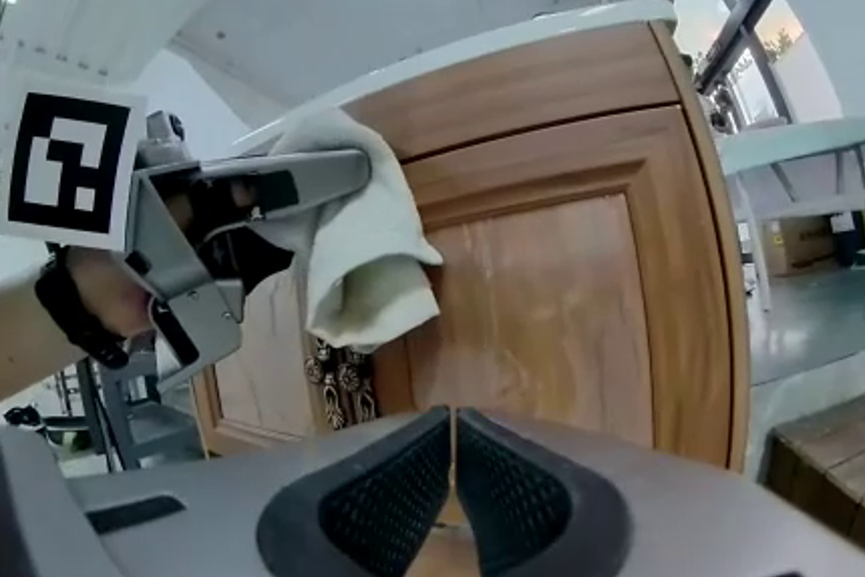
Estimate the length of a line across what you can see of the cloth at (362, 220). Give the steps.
Actual span: about 8.5 cm
Opposite edges: (295, 254), (411, 197)
Span in pixels = sqrt((411 - 295)^2 + (254 - 197)^2) = 129 px
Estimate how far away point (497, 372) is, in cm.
20.1
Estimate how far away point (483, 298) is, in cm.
20.6
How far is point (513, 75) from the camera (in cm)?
19.8
